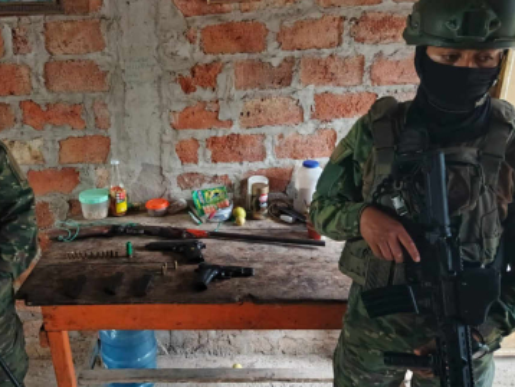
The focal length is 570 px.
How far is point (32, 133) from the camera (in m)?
2.444
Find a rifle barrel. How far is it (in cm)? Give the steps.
Location: (265, 239)
Endpoints: (209, 233), (325, 243)
Apparent size = sqrt((325 - 209)^2 + (243 - 233)^2) = 116 px
Physical size ≈ 45.5 cm
Distance = focal length * physical size / apparent size = 570 * 45.5 / 116 = 223.6 cm
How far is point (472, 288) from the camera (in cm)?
148.4
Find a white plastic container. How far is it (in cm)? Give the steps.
Location: (305, 184)
Endpoints: (299, 210), (312, 160)
Apparent size = sqrt((312 - 299)^2 + (210 - 160)^2) = 52 px
Physical size ≈ 21.5 cm
Distance = focal length * physical size / apparent size = 570 * 21.5 / 52 = 235.7 cm
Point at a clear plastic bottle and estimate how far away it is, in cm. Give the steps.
Location: (117, 192)
Endpoints: (114, 160), (120, 215)
Apparent size = sqrt((120 - 114)^2 + (215 - 160)^2) = 55 px
Physical size ≈ 23.4 cm
Distance = focal length * physical size / apparent size = 570 * 23.4 / 55 = 242.5 cm
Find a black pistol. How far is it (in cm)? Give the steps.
Location: (219, 274)
Endpoints: (196, 278), (253, 269)
Apparent size = sqrt((253 - 196)^2 + (278 - 269)^2) = 58 px
Physical size ≈ 20.0 cm
Distance = focal length * physical size / apparent size = 570 * 20.0 / 58 = 196.6 cm
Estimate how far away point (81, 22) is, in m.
2.271
